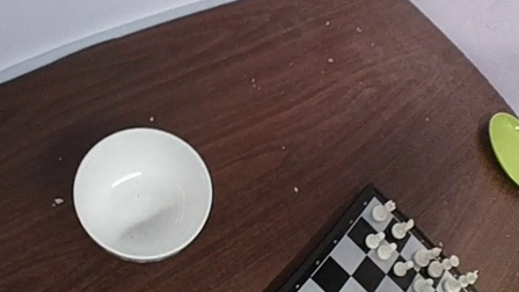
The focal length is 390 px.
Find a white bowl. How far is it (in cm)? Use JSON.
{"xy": [141, 183], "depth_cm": 36.8}
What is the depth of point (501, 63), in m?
0.628
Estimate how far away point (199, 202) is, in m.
0.339
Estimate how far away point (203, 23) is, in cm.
53.5
